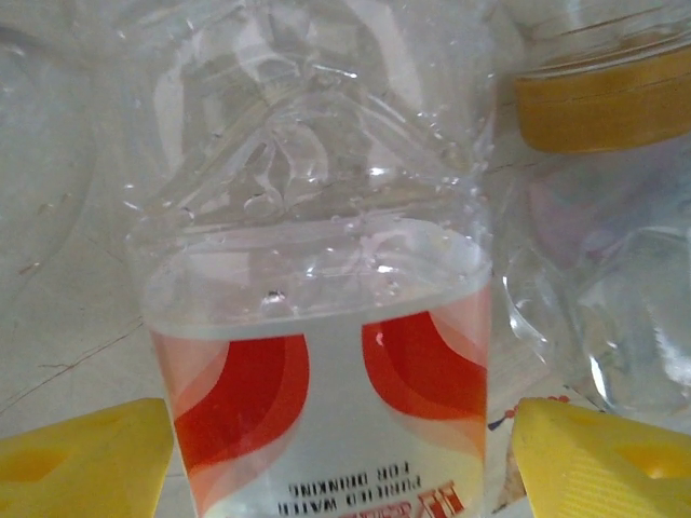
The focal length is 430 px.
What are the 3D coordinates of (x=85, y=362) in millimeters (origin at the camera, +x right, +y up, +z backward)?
(-70, -28, -116)

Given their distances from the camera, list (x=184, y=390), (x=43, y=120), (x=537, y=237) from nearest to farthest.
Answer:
(x=184, y=390), (x=43, y=120), (x=537, y=237)

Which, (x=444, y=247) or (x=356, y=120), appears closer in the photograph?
(x=444, y=247)

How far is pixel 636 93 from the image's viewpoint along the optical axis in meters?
0.082

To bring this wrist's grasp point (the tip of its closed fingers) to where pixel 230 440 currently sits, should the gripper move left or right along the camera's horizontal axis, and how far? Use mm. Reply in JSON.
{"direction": "left", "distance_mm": 17}

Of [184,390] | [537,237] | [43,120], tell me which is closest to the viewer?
[184,390]

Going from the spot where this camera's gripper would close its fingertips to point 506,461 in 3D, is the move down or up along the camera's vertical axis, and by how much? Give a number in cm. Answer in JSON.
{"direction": "down", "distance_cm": 3.9}

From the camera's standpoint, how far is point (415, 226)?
6.2 centimetres

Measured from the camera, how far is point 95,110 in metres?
0.098

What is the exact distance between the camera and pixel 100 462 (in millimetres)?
67

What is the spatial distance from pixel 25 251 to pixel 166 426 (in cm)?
5.8

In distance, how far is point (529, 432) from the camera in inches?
3.39

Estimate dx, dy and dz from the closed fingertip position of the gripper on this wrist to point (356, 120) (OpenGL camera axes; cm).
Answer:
(0.3, 6.9, -0.9)

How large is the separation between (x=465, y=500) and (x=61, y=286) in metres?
0.107

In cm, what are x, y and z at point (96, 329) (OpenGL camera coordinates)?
(-6.6, -1.9, -11.4)

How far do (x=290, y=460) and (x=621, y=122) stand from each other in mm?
89

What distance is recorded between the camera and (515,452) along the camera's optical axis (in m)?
0.093

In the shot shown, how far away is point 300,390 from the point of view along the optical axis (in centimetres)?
5.9

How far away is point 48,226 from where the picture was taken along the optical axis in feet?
0.342

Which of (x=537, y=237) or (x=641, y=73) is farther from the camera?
(x=537, y=237)

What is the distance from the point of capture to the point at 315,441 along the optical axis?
0.201 ft

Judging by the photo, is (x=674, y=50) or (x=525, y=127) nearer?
(x=674, y=50)

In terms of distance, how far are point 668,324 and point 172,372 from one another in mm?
96

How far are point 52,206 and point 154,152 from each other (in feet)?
0.096

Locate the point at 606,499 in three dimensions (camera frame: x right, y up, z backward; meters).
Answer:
(0.040, -0.036, -0.063)

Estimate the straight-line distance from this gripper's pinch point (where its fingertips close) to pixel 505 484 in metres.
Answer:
0.102

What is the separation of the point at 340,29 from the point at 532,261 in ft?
0.268
